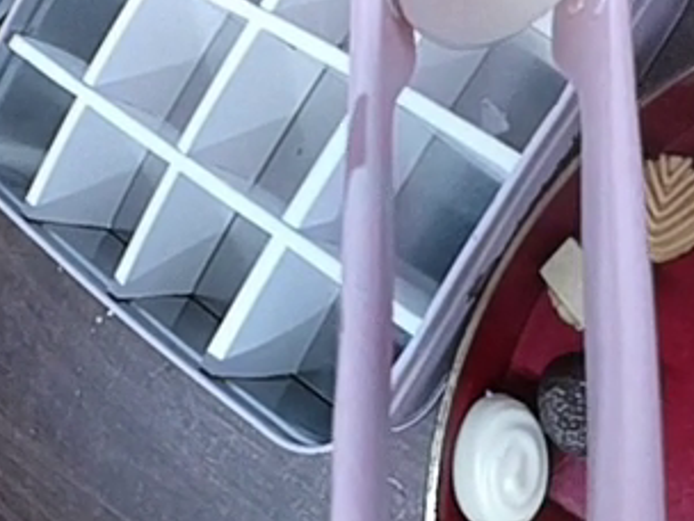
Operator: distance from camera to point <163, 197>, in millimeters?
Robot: 216
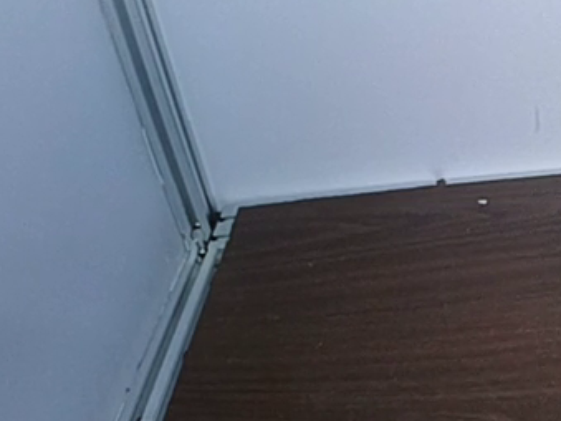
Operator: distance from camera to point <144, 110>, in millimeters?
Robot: 456
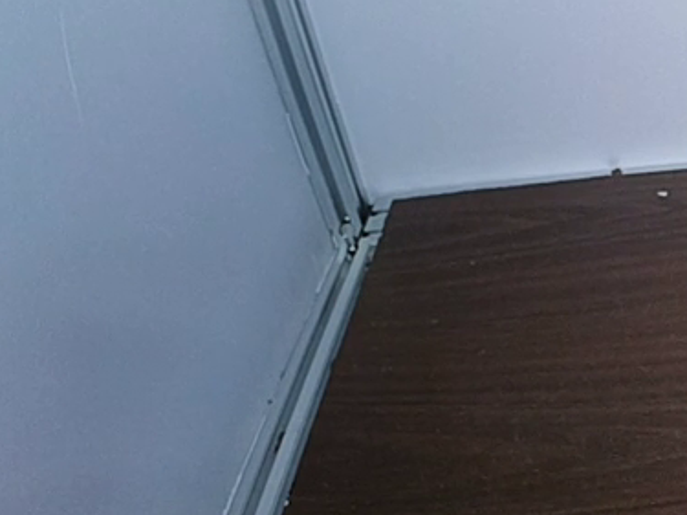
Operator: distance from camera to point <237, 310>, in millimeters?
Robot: 363
